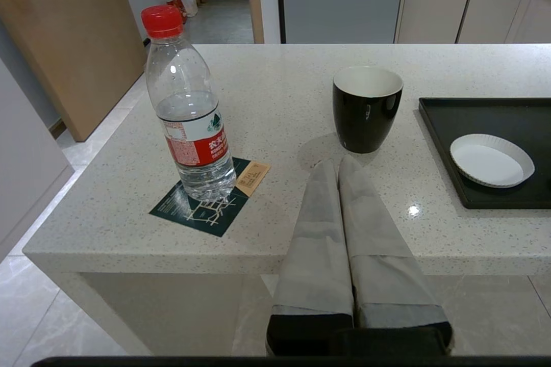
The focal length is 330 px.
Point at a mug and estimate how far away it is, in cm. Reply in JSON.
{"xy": [367, 109], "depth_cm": 41.6}
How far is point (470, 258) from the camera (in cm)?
35.3
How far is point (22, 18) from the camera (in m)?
1.599
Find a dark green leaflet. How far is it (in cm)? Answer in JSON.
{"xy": [203, 211], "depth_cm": 39.7}
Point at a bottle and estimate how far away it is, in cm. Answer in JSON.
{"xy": [191, 111], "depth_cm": 32.1}
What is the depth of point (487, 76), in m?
0.665
